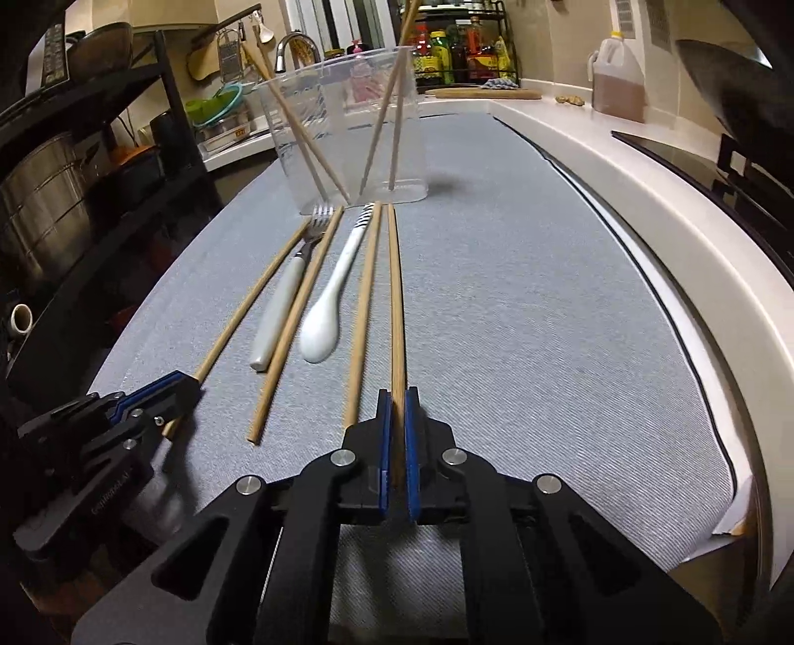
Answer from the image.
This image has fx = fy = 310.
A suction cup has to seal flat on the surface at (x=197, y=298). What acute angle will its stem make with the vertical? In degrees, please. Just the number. 0
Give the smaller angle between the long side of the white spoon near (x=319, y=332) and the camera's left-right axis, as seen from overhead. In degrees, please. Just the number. 81
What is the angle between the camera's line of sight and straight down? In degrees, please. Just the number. 44
